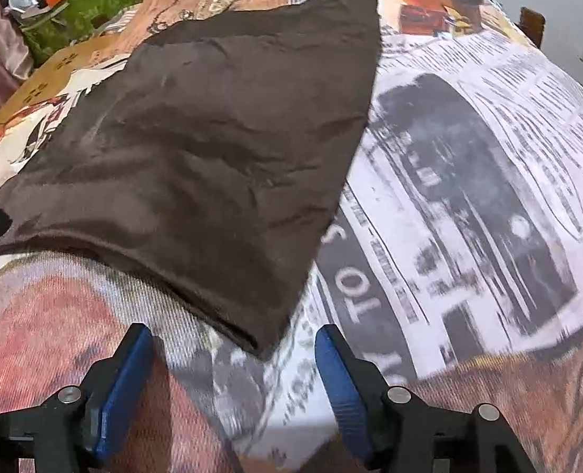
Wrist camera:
[INFO] depth of the green box at (72,13): 0.974m
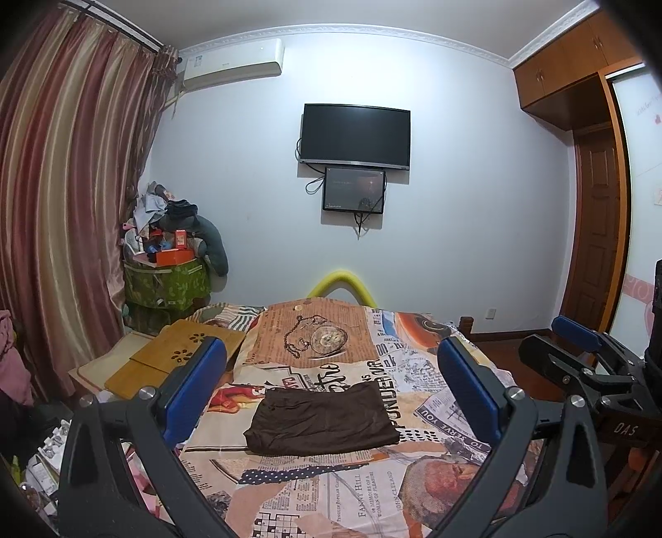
[INFO] depth of the television at (356,137): 1.519m
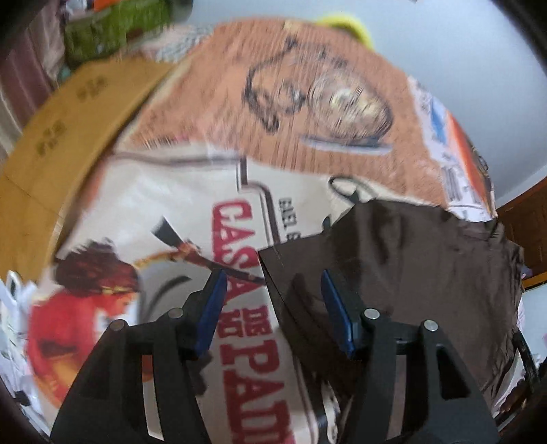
[INFO] depth of the garment at (410,273): 0.151m
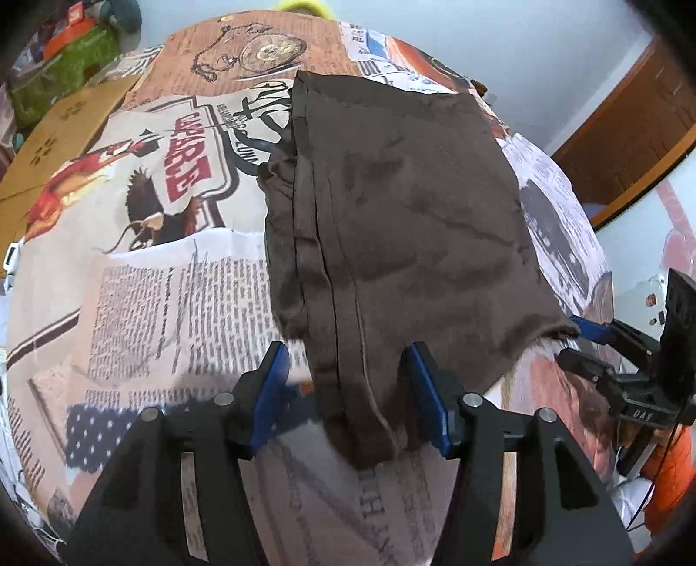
[INFO] depth of the newspaper-print worktop at (174,283): 0.135m
